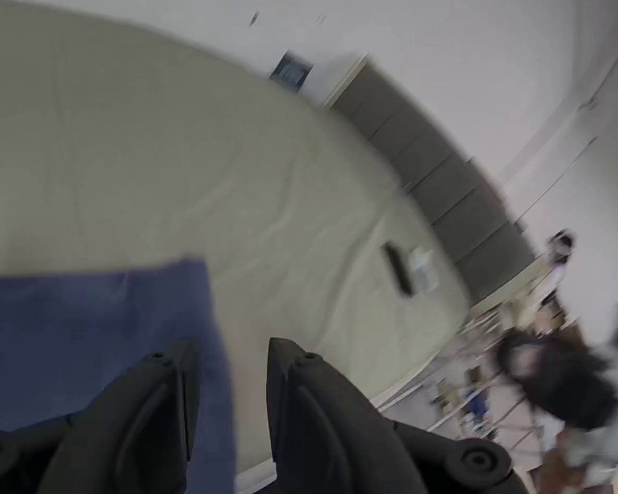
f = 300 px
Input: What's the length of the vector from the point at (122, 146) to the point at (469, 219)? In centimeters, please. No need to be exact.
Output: roughly 106 cm
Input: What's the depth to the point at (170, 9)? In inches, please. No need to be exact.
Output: roughly 29 in
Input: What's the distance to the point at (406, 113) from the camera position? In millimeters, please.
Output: roughly 1141 mm
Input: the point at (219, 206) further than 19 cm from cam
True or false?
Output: true
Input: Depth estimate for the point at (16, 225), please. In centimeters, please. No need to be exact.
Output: roughly 19 cm
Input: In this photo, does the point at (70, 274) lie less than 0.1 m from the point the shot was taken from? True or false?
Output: false
